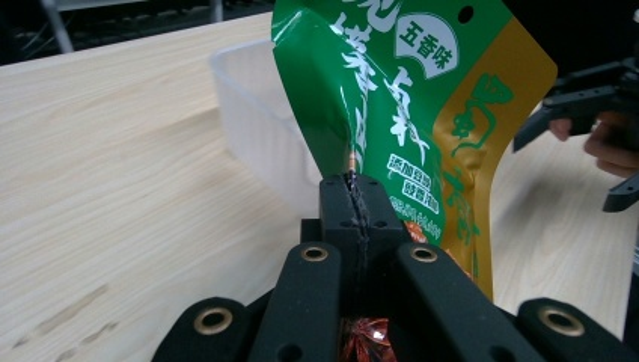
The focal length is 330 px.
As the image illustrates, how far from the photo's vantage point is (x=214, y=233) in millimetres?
255

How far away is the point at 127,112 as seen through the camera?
0.335 meters

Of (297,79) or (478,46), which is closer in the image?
(297,79)

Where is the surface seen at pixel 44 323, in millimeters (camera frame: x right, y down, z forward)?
(-165, 85, 195)

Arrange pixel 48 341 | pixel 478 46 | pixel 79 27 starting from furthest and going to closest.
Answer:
pixel 79 27
pixel 48 341
pixel 478 46

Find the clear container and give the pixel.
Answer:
(256, 113)

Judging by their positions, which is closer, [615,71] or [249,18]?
[615,71]

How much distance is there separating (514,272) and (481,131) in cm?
17.0

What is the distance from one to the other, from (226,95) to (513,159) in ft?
1.111

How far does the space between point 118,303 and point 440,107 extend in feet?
0.749

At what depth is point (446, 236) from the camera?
0.163m

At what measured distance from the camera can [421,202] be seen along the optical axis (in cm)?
15.2

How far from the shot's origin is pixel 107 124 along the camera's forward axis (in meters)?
0.317

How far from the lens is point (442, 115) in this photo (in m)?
0.171

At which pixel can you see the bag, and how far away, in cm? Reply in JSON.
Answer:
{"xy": [407, 113], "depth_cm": 16.2}

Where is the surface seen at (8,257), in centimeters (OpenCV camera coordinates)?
(-20.8, 5.1, 21.7)

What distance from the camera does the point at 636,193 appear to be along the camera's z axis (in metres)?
0.215

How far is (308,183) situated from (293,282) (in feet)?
0.563

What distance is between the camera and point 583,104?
26.4 centimetres
